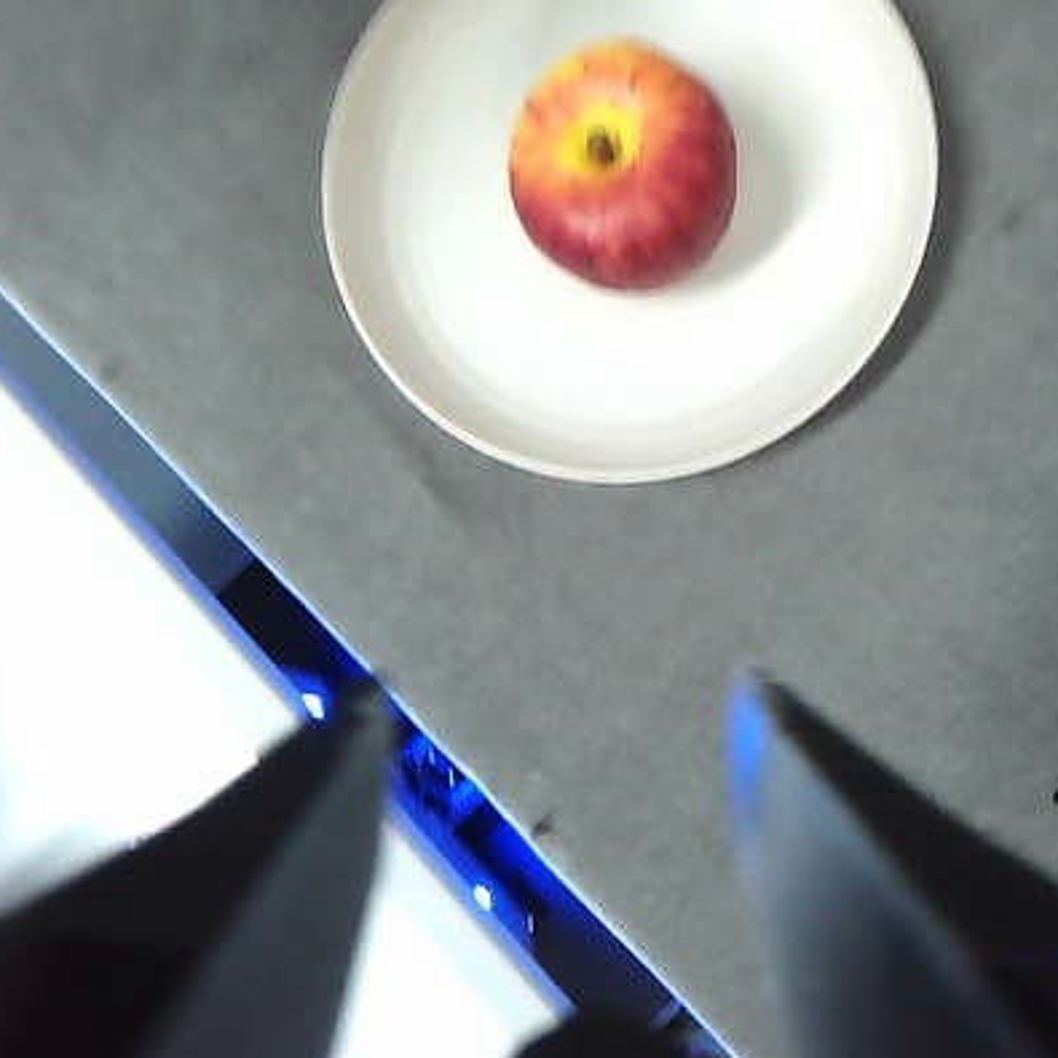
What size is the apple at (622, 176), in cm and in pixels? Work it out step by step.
True span ≈ 7.3 cm
Edge pixels: (622, 41), (622, 287)
Span in pixels = 287 - 41 = 246 px
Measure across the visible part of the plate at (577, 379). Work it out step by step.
True span ≈ 20.2 cm
Edge pixels: (322, 178), (936, 178)
Span in pixels = 936 - 322 = 614 px
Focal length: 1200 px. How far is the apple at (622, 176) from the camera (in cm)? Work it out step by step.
Depth = focal length × true span / span in pixels = 1200 × 7.3 / 246 = 35.6 cm
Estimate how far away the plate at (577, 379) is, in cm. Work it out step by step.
Depth = focal length × true span / span in pixels = 1200 × 20.2 / 614 = 39.5 cm
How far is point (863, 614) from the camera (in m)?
0.390
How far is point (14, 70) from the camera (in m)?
0.448
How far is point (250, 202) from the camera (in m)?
0.433
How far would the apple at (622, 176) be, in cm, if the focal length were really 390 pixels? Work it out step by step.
Depth = focal length × true span / span in pixels = 390 × 7.3 / 246 = 11.6 cm
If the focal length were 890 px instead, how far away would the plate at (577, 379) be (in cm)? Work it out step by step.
Depth = focal length × true span / span in pixels = 890 × 20.2 / 614 = 29.3 cm
